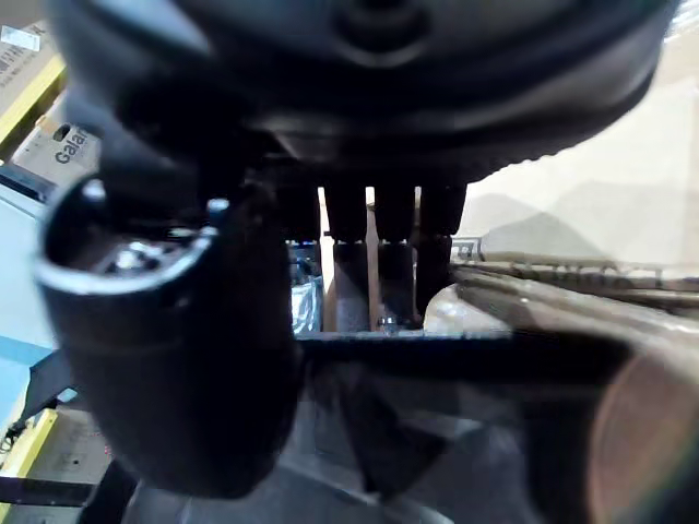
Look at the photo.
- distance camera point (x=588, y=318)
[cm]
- approx. 8.4 cm
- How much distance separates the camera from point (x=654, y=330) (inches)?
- approx. 3.1 in
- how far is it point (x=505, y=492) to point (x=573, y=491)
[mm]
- approx. 16 mm
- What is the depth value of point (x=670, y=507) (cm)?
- approx. 7.2 cm
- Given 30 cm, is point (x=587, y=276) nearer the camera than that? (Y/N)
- Y
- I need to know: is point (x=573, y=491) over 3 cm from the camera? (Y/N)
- Y
